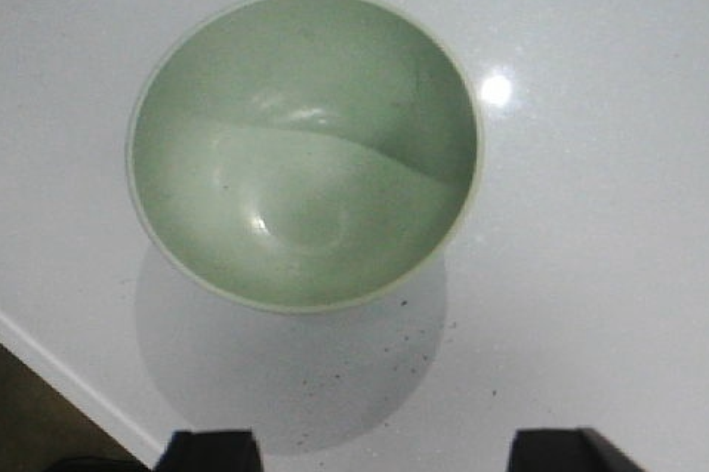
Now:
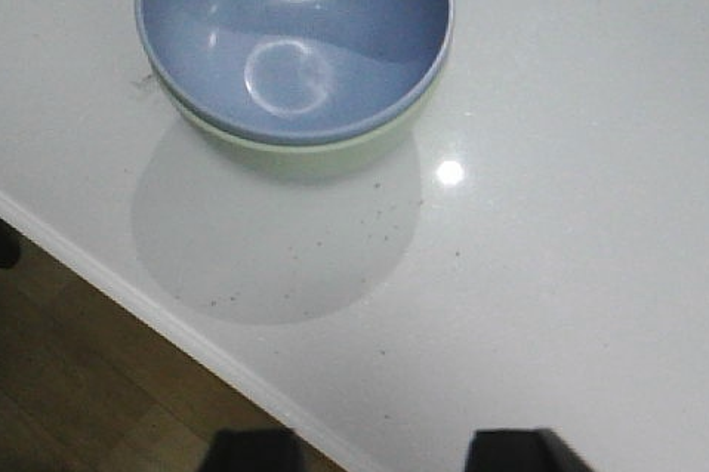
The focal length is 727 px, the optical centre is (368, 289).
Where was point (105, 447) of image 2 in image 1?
hidden
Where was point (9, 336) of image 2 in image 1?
hidden
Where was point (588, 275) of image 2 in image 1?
[637, 423]
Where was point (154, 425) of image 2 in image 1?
hidden
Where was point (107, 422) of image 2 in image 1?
hidden
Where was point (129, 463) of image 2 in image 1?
hidden
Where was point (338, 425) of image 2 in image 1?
out of view
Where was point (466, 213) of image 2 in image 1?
[501, 342]
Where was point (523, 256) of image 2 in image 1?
[563, 397]
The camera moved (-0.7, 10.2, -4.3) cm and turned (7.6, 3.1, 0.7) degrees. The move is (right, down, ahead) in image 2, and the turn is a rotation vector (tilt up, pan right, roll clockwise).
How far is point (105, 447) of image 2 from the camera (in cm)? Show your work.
Same point in image 1: hidden, so can't triangulate
Depth ≈ 110.1 cm
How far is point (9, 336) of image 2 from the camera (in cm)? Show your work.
Same point in image 1: hidden, so can't triangulate
Depth ≈ 117.2 cm
